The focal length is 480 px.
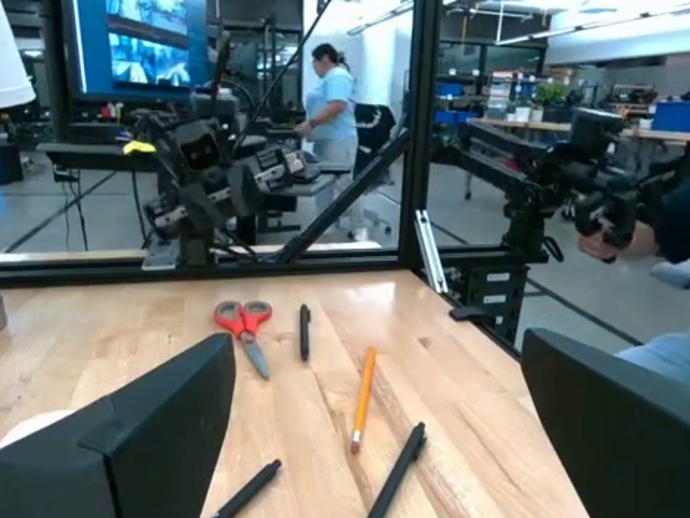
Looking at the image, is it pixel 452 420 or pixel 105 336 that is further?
pixel 105 336

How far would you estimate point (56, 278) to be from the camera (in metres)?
0.691

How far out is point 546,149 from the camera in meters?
0.810

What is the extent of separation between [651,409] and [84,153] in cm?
144.7

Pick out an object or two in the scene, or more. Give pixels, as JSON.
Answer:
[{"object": "person", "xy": [331, 106]}]

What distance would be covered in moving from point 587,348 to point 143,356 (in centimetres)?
50.7

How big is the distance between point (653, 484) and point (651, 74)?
5.730 m

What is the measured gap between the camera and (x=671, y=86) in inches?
178.40

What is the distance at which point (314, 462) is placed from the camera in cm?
37.3

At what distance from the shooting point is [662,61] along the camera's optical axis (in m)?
4.578

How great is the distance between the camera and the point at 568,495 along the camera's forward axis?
35.3 centimetres

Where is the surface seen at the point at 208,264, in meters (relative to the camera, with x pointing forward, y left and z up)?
(0.755, 0.219, -0.008)

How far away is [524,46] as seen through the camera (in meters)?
5.207

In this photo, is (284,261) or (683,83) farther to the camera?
(683,83)

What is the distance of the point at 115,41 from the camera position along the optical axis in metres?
1.264

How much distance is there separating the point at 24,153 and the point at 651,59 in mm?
6794

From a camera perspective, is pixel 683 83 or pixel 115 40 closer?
pixel 115 40

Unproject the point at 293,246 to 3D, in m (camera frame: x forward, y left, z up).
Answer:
(0.777, 0.085, 0.020)
